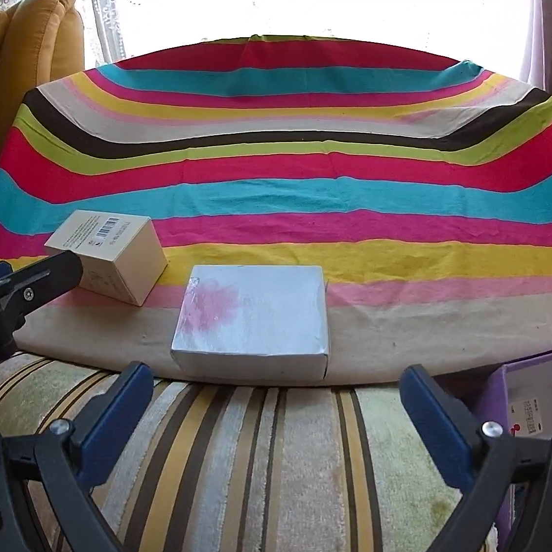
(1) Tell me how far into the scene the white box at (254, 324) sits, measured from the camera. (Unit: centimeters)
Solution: 16.9
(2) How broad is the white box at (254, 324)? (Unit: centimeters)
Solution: 8.6
